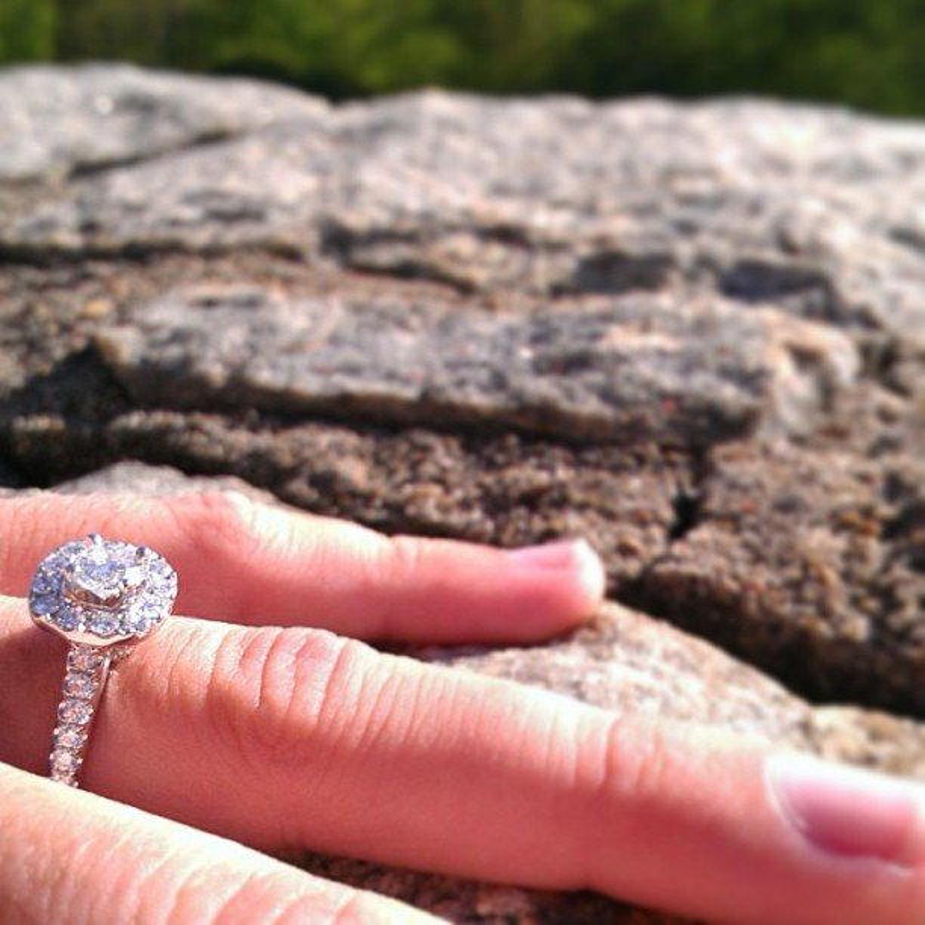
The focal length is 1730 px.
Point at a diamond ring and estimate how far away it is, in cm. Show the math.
Location: (95, 624)
Edges: (56, 779), (117, 543)
Size in pixels = sqrt((117 - 56)^2 + (779 - 543)^2) = 244 px
Real size ≈ 2.1 cm
Distance = focal length * real size / size in pixels = 1730 * 2.1 / 244 = 14.9 cm
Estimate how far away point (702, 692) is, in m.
0.166
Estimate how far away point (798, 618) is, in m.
0.182
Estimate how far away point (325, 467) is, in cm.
19.2
